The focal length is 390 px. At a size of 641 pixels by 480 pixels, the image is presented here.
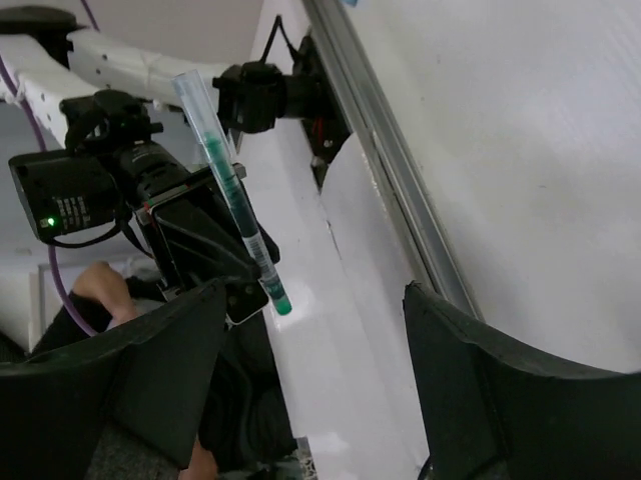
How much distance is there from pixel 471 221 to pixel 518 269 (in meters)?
0.062

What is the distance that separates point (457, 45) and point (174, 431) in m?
0.368

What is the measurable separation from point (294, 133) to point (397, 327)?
38.8 centimetres

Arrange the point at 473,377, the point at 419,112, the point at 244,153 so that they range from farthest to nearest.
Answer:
the point at 244,153
the point at 419,112
the point at 473,377

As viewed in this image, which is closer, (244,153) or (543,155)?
(543,155)

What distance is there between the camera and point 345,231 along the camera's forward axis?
1.836ft

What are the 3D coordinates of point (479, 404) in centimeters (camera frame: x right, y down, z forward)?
(2.9, 3.3, 7.6)

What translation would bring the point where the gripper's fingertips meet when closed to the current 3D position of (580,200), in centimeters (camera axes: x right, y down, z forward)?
(17.9, -4.4, 12.0)

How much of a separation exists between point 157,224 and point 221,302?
4.82 inches

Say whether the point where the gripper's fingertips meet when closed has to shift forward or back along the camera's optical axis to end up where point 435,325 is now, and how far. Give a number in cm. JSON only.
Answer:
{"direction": "back", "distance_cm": 4.3}

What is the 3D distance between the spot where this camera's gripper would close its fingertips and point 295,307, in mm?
645

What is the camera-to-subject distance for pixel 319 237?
64.3 cm

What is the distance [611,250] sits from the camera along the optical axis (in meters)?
0.255

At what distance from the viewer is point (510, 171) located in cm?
31.7

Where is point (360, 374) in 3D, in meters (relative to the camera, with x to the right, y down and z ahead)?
(0.045, 0.202, 0.575)

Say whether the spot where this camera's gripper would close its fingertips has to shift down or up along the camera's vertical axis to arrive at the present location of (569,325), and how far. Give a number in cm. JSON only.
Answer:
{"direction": "down", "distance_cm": 4.6}

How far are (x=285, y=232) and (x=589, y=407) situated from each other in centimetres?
74.5

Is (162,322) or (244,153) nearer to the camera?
(162,322)

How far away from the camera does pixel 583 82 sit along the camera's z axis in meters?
0.259

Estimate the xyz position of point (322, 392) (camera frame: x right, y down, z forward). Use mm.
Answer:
(-13, 281, 709)

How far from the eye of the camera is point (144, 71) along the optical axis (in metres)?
0.487

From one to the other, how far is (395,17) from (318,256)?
368 millimetres

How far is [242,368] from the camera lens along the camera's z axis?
3.496 ft

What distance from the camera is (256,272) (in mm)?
216

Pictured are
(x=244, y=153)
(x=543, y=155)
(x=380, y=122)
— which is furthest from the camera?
(x=244, y=153)

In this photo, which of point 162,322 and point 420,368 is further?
point 420,368

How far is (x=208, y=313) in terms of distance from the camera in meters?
0.130
